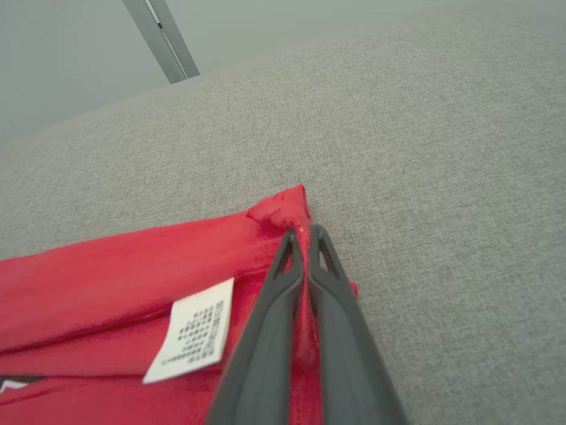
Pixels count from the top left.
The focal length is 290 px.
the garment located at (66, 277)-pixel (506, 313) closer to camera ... pixel (506, 313)
